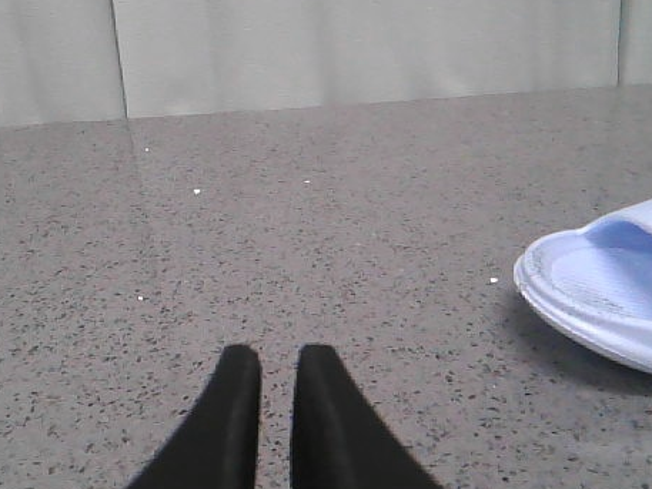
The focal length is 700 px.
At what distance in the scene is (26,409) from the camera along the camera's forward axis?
10.31 inches

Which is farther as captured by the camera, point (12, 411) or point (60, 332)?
point (60, 332)

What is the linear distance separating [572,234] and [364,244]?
10.3 centimetres

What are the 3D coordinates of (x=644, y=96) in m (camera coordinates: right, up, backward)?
(0.257, 0.121, -0.586)

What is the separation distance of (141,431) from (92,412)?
2.4cm

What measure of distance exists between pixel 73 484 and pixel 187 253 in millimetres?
162

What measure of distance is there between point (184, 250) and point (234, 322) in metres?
0.082

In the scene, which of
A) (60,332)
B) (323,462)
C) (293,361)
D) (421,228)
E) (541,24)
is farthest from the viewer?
(541,24)

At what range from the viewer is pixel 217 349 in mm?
291

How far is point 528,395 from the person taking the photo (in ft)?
0.849

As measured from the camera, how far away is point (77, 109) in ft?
1.985

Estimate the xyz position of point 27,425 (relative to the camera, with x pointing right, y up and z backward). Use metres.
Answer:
(-0.107, -0.065, -0.254)

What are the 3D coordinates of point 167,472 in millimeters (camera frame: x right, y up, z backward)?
(-17, -24, -77)

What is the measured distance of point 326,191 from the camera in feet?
1.446

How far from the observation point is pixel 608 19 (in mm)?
599

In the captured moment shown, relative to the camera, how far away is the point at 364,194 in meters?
0.433

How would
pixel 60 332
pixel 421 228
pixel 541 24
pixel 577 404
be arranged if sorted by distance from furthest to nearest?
pixel 541 24, pixel 421 228, pixel 60 332, pixel 577 404

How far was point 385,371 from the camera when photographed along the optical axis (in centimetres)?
27.4

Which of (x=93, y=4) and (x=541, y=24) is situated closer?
(x=93, y=4)

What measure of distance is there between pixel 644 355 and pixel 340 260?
0.150m

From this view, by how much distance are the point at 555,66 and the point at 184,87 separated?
323 millimetres

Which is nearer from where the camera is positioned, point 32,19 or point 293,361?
point 293,361

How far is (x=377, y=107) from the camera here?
1.986 feet
